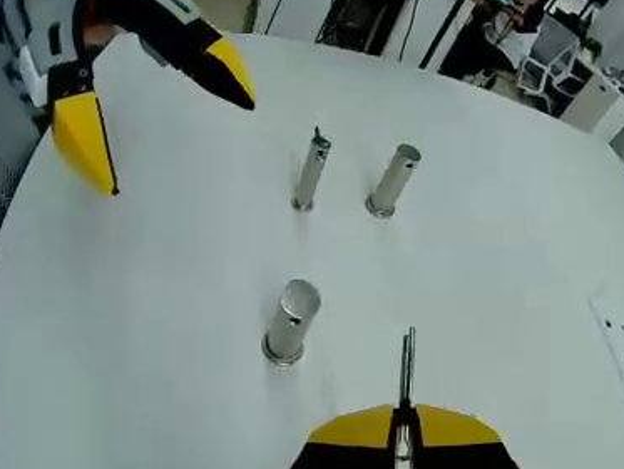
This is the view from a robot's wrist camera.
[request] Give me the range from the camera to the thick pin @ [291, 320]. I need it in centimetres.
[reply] 16 centimetres.
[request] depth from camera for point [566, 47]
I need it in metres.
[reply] 1.72 metres.
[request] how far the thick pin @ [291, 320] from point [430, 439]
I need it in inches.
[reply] 4 inches.
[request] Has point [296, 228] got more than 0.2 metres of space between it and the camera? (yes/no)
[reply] Yes.
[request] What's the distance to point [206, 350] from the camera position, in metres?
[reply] 0.20 metres.
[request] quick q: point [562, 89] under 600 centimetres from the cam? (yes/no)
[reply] Yes.
